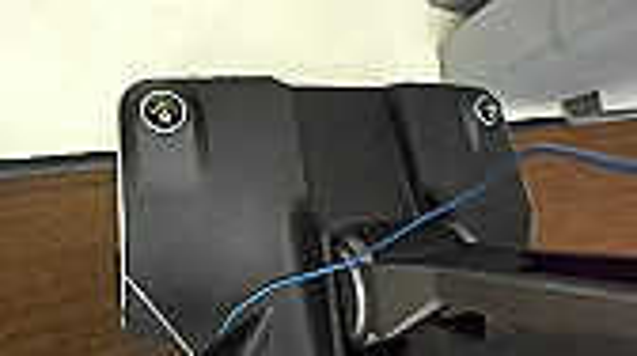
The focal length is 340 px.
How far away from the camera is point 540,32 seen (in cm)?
64.4

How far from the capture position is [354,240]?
401 mm

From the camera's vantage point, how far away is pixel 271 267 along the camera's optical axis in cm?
42.2

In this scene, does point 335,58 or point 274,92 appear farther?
point 335,58

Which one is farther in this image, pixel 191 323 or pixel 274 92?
pixel 274 92

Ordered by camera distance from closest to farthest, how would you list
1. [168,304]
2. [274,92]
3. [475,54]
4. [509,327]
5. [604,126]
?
[509,327] → [168,304] → [274,92] → [475,54] → [604,126]

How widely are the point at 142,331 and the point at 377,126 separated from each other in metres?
0.441

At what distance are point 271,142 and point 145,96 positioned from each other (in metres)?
0.162

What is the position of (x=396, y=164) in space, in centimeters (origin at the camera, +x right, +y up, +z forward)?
(12.9, 2.2, 57.2)

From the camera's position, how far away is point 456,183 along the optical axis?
0.568m

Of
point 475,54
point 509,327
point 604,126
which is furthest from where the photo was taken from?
point 604,126

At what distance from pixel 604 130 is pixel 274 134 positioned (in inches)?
45.51

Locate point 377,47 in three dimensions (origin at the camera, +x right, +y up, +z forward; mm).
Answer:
(156, 348, 915)

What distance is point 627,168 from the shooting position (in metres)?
0.208

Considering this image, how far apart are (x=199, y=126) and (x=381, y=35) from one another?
2.163 feet

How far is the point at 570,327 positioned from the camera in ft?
0.716

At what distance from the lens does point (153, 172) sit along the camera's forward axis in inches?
16.24

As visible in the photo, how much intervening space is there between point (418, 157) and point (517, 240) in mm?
233

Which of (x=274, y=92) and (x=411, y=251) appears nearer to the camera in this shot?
(x=411, y=251)

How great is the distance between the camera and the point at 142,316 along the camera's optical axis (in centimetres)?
37.7

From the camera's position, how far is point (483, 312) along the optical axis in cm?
27.1

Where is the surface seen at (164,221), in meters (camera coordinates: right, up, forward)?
(-0.181, -0.052, 0.405)

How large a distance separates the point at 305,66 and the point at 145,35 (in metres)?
0.350
